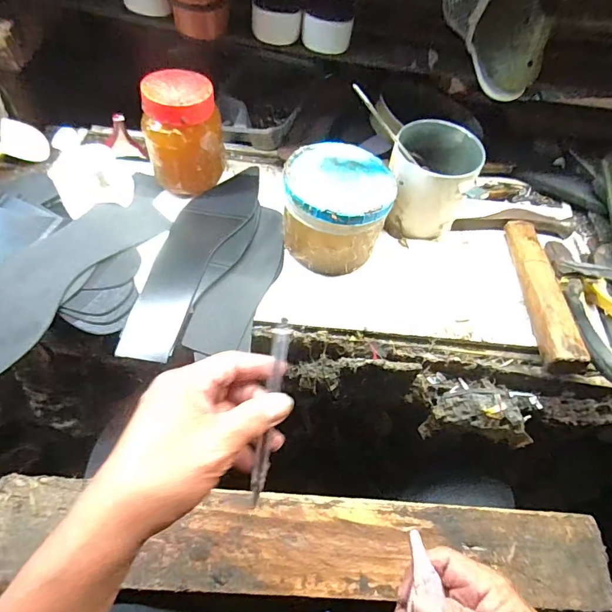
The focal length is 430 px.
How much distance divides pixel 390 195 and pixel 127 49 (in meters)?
0.56

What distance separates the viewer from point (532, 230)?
474mm

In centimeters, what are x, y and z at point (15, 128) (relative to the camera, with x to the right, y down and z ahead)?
(-34.1, -20.9, 51.0)

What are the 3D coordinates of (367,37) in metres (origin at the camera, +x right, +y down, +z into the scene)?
(0.086, -0.374, 0.605)

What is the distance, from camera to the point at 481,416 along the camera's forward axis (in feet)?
1.39

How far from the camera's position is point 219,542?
0.42 meters

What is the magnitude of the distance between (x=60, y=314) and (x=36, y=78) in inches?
17.87

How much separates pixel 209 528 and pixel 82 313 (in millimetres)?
241

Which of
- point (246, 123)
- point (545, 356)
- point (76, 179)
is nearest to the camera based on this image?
point (545, 356)

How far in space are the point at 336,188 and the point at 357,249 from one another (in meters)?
0.06

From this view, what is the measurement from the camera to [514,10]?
1.394 feet

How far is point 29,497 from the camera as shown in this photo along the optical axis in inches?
16.62

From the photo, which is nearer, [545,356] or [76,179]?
[545,356]

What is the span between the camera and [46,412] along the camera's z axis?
524mm

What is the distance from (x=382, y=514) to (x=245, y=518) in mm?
141

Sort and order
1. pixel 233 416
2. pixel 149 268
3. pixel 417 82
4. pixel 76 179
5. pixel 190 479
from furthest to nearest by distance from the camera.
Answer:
pixel 417 82 > pixel 76 179 > pixel 149 268 > pixel 233 416 > pixel 190 479

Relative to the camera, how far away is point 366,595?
1.367 feet

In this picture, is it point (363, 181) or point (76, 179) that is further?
point (76, 179)

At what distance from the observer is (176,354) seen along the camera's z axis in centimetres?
39.1

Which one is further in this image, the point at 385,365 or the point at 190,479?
the point at 385,365

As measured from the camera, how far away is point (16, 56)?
0.45 metres

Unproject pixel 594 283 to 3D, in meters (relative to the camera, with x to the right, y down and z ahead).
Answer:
(0.286, -0.022, 0.430)

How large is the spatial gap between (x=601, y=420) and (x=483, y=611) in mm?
243
